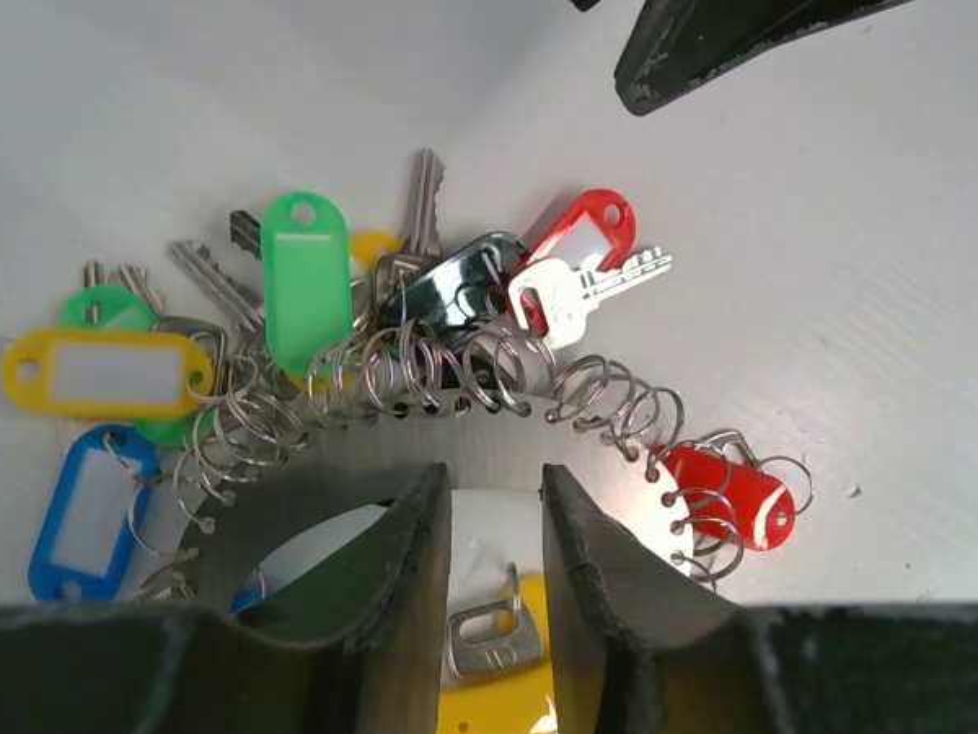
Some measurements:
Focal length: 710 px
> If something were placed exactly halfway between the yellow tag at (88,374) and the red-tagged key at (760,498), would it appear to the left of the yellow tag at (88,374)?
no
> If the arm must grab whichever item is horizontally nearer the left edge of the image, which does it take, the red-tagged key at (760,498) or the green tag at (303,237)?
the green tag
> Which of the green tag at (303,237) or the yellow tag at (88,374) could be slid left, as the camera sees it, without getting any closer to the other?
the yellow tag
